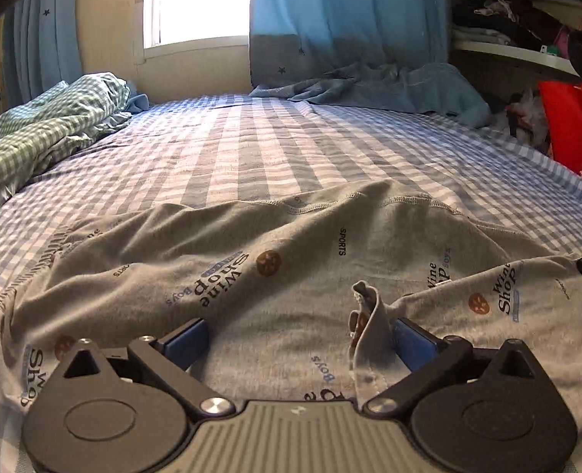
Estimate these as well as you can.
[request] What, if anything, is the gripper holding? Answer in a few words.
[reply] Nothing gripped; open fingers at the fabric.
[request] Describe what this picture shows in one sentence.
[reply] A gripper with two dark fingers is in front of a grey printed garment spread on a checked sheet, with blue curtains and a bright window in the background.
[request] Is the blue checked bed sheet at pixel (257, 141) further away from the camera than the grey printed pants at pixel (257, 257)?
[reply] Yes.
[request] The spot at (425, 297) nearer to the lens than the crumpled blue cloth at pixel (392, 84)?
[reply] Yes.
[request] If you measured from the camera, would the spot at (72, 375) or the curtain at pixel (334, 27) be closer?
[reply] The spot at (72, 375).
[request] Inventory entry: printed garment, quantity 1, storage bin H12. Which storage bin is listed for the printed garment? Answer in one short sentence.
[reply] The listed storage bin is H12.
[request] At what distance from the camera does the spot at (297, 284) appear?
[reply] Approx. 6.7 in.
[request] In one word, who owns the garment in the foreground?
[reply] Unknown; the photo can't tell.
